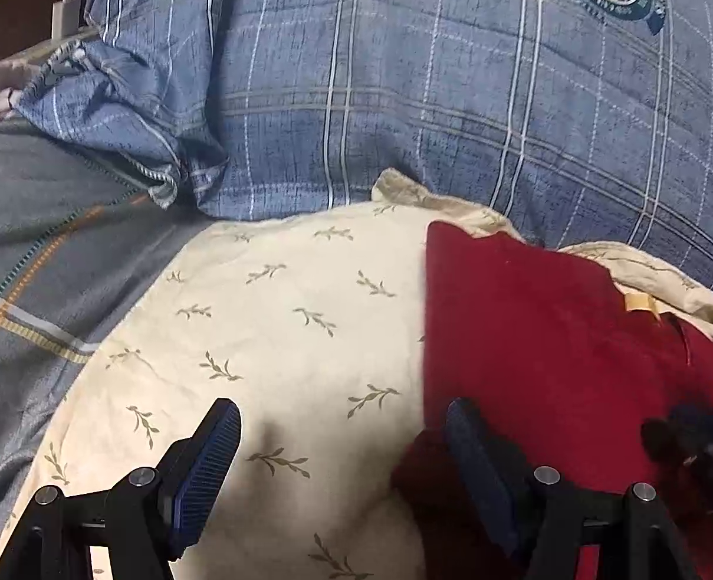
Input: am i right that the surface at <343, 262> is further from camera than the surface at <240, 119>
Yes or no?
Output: No.
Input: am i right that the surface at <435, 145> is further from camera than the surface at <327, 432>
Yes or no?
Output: Yes.
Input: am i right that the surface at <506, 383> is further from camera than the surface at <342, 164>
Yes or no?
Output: No.
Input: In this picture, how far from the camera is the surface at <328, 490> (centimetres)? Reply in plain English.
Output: The surface at <328, 490> sits 14.1 centimetres from the camera.
